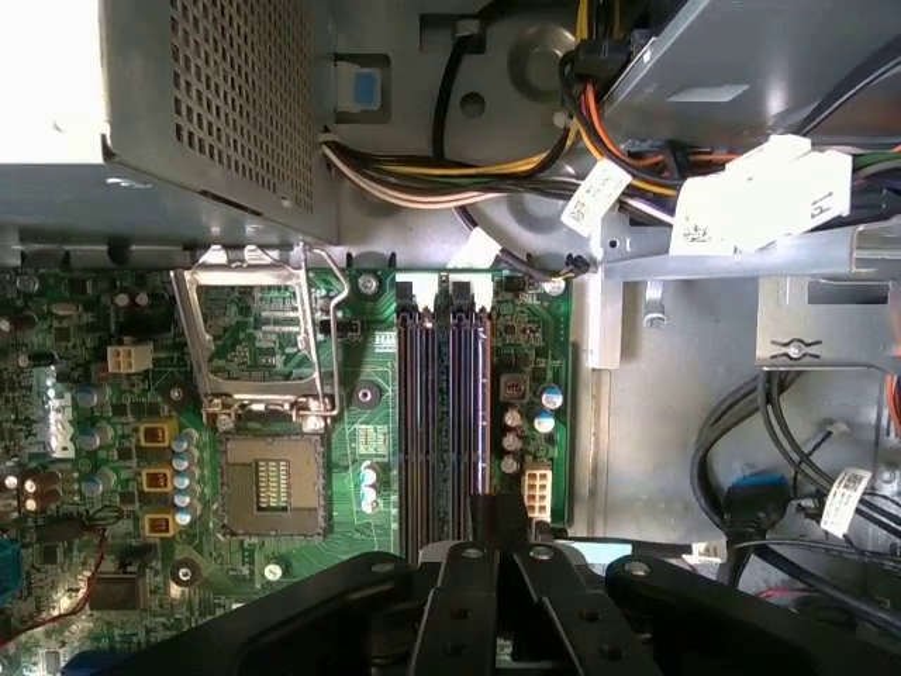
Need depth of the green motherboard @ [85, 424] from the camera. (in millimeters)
About 220 mm from the camera.
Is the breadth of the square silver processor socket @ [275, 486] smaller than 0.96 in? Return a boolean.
false
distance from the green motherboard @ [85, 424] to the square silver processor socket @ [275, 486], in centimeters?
Just about 8.0 cm.
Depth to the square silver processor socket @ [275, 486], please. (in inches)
That's 8.8 in.
